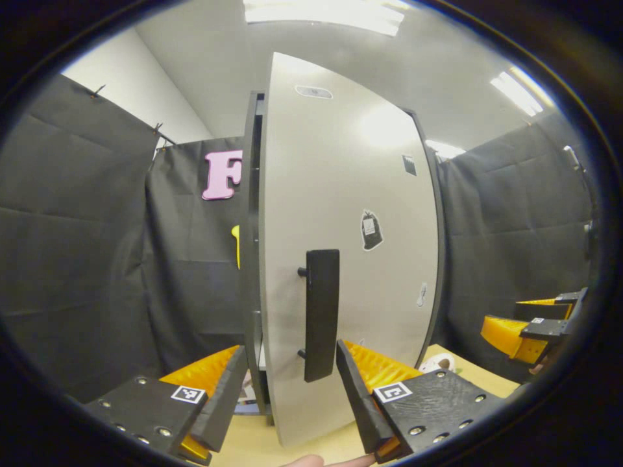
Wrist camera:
[request] More than 0.52 m between the camera and the spot at pixel (x=202, y=164)? True or false?
[reply] true
[request] Find the distance between the spot at pixel (x=203, y=160) and the camera. In m, please. Number only.
[reply] 1.083
[request] the spot at pixel (x=204, y=313) vs the spot at pixel (x=204, y=132), which is further away
[reply] spot at pixel (x=204, y=132)
[request] What distance separates the spot at pixel (x=456, y=259) from the spot at pixel (x=202, y=164)? In m, please. Number only.
[reply] 1.627
[request] Which sits in front relative to the camera, the spot at pixel (x=124, y=312) or the spot at pixel (x=141, y=241)?
[reply] spot at pixel (x=124, y=312)
[request] Report the depth value at the spot at pixel (x=456, y=259). In m, please. Number only.
[reply] 0.964
